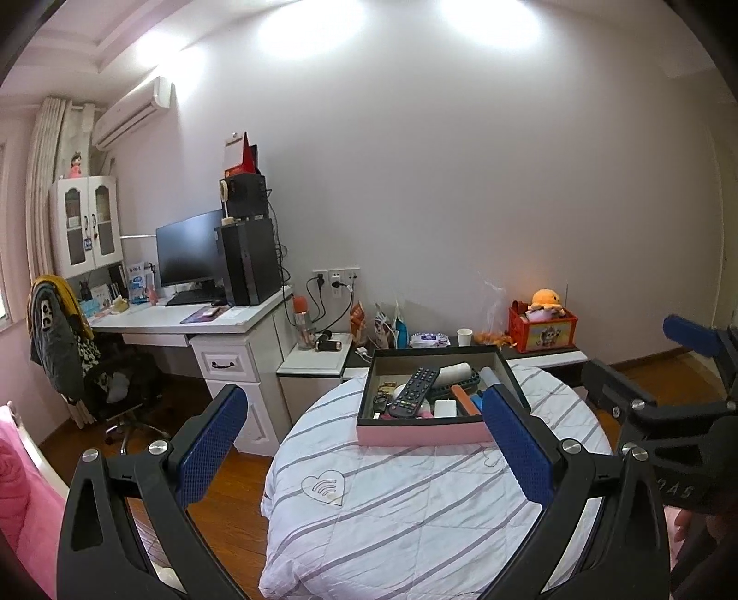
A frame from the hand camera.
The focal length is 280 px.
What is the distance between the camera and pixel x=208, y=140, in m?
1.265
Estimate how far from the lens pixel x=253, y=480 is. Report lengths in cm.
105.4
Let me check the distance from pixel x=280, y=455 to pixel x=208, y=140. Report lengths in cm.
165.0
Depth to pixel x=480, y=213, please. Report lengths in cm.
121.1
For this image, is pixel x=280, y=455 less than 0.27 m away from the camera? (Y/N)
N
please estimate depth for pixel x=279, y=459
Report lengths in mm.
401
